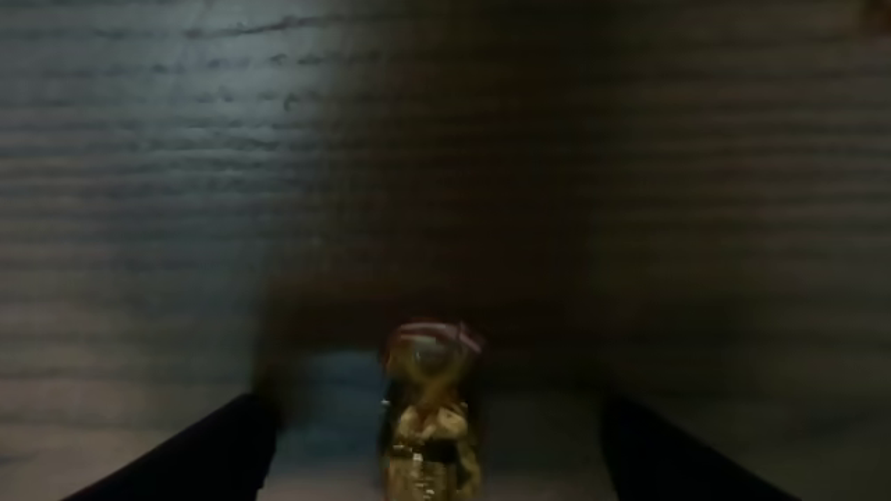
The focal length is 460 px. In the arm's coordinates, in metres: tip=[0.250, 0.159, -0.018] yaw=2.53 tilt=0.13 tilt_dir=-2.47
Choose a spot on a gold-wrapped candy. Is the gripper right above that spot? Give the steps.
Gold-wrapped candy: at (428, 404)
Spot straight below the gripper: (444, 394)
Offset right in the image: about -0.003 m
Offset up in the image: about 0.006 m (as if seen from straight overhead; perspective puts the point's pixel below the landing spot)
Image right, in the arm's axes = (cos(yaw), sin(yaw)) = (cos(2.53), sin(2.53)) = (-0.819, 0.574)
Image up, in the arm's axes = (-sin(yaw), cos(yaw)) = (-0.574, -0.819)
Move = offset right * image right + offset up * image up = -0.003 * (-0.819, 0.574) + 0.006 * (-0.574, -0.819) = (-0.001, -0.007) m
New position = tip + move = (0.250, 0.159) + (-0.001, -0.007) = (0.249, 0.152) m
Distance to move = sqrt((-0.001)^2 + (-0.007)^2) = 0.007 m
Lined up (within 0.02 m)? 0.007 < 0.02, so yes
